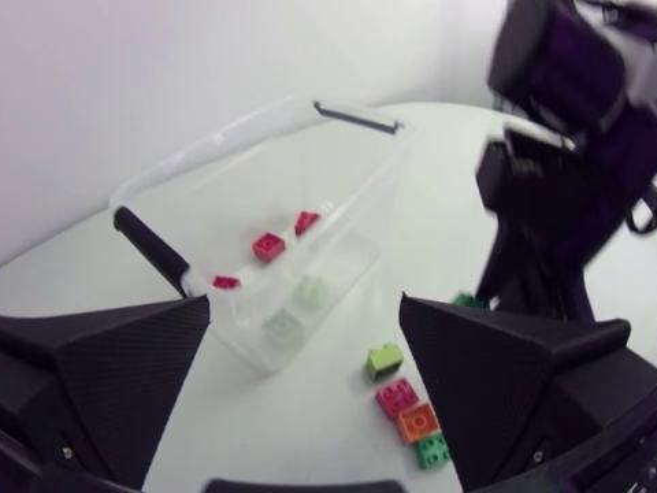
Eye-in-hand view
point [559, 112] depth value: 11.0 cm
3D dist point [448, 47] to point [348, 436]: 110.5 cm
line length point [520, 106] to point [559, 112]: 2.1 cm
distance camera to point [262, 392]: 28.8 cm
point [520, 106] z-depth: 12.1 cm
point [262, 392]–point [346, 255] distance: 16.4 cm
